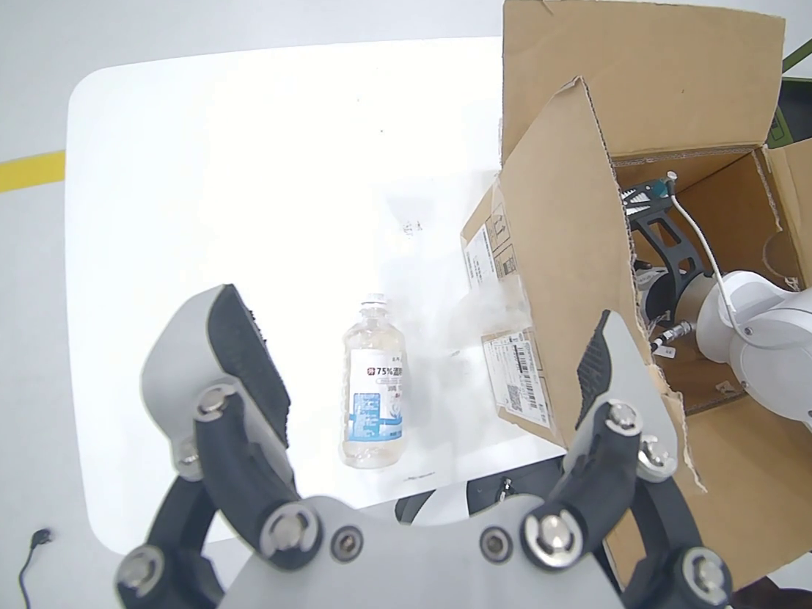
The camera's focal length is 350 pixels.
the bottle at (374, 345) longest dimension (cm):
18.3
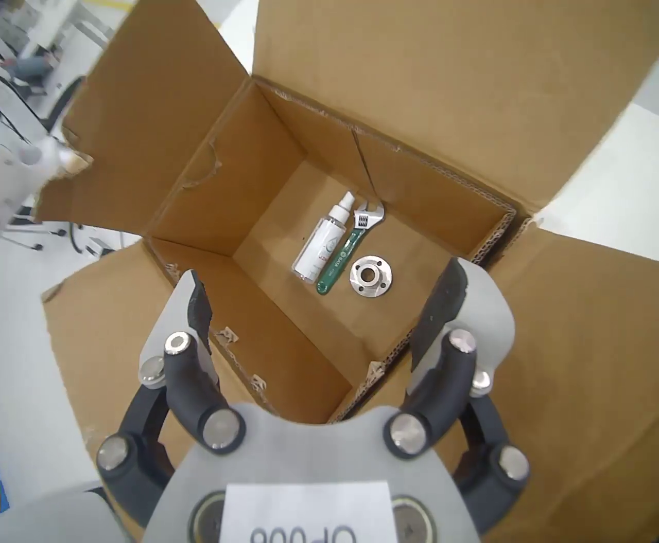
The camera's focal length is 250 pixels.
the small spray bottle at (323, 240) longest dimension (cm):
13.9
